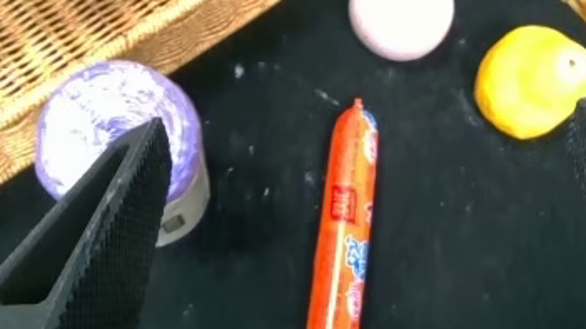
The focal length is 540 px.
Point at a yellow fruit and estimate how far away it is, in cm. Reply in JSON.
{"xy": [533, 74], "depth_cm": 32.4}
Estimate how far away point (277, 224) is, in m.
0.325
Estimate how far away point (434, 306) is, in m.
0.331
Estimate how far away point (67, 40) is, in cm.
32.1
